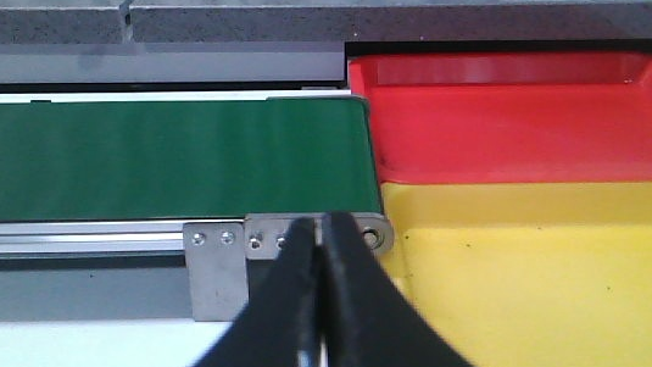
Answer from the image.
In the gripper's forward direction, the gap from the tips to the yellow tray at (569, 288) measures 0.207 metres.
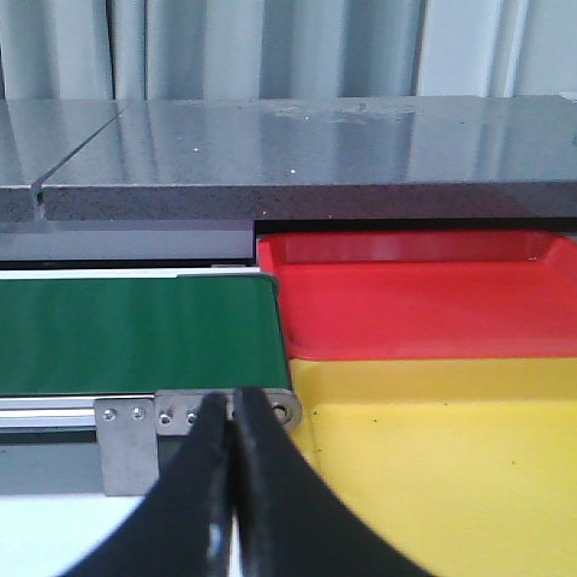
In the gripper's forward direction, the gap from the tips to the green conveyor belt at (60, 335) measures 0.248 metres.
